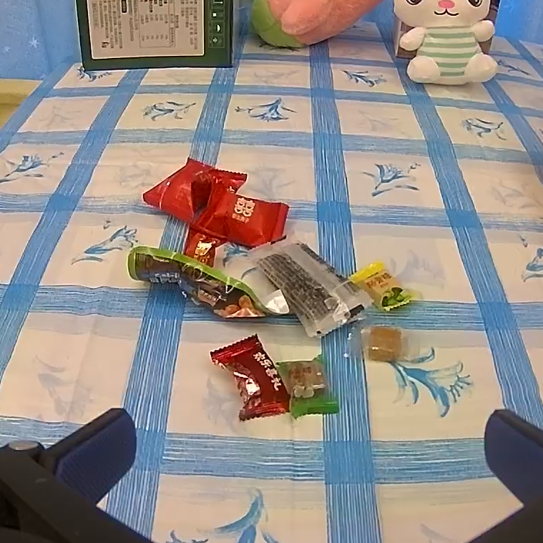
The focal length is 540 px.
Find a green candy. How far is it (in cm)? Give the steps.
Position in the image: (310, 386)
Edge pixels: (300, 361), (315, 413)
Size in the image = sqrt((315 - 300)^2 + (413 - 361)^2) = 54 px
Physical size: about 3.2 cm
Depth = focal length * physical size / size in the image = 540 * 3.2 / 54 = 32.0 cm
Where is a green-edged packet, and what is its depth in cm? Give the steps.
Position in the image: (197, 282)
Edge pixels: (129, 253), (274, 316)
Size in the image = sqrt((274 - 129)^2 + (316 - 253)^2) = 158 px
Physical size: about 10.3 cm
Depth = focal length * physical size / size in the image = 540 * 10.3 / 158 = 35.2 cm
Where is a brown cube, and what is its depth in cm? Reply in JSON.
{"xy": [384, 343], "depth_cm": 33.5}
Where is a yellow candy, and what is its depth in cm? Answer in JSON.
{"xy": [384, 286], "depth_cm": 36.8}
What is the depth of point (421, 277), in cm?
39.4
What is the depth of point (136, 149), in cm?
48.5
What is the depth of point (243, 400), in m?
0.30
